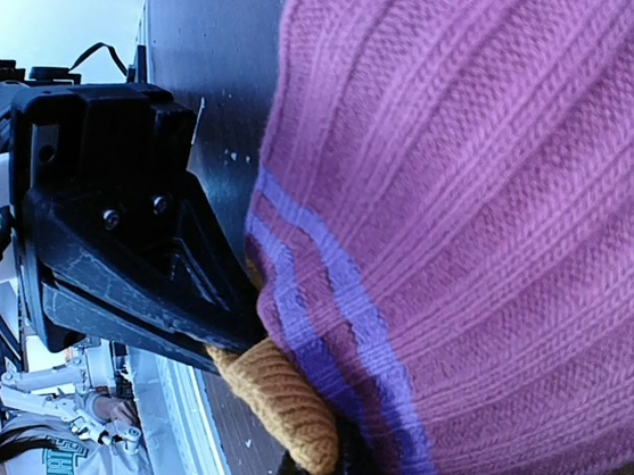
Measured from the camera, the spot at (41,234) is 9.8 centimeters away.
Measured point to point, the spot at (504,189) and the spot at (41,234) are 12.2 centimeters apart.
Of the spot at (172,256) and the spot at (504,189), the one in front from the camera's view is the spot at (504,189).
The spot at (17,149) has a depth from the camera of 9.7 centimeters.
A string stretched from the spot at (17,149) to the spot at (280,458) would measure 14.8 centimeters.
The z-distance from the camera to the spot at (115,444) is 83.6 centimeters.
From the viewpoint of this photo, the spot at (280,458) is 13.7 centimeters away.
